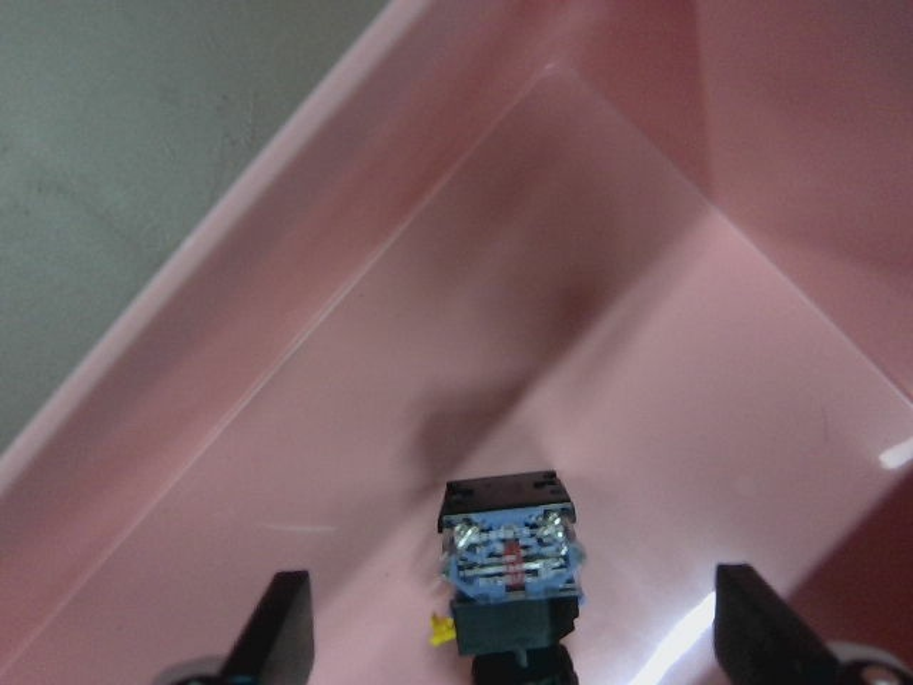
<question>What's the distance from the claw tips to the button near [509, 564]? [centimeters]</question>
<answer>0.6cm.</answer>
